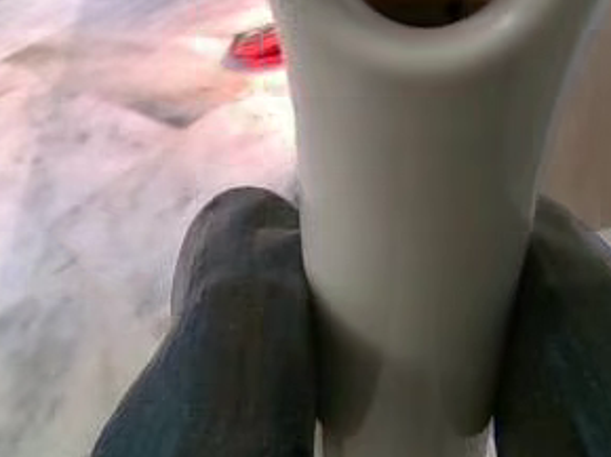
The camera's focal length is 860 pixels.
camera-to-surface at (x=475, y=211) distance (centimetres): 6.8
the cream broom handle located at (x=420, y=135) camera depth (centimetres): 6.3
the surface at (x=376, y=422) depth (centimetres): 8.5
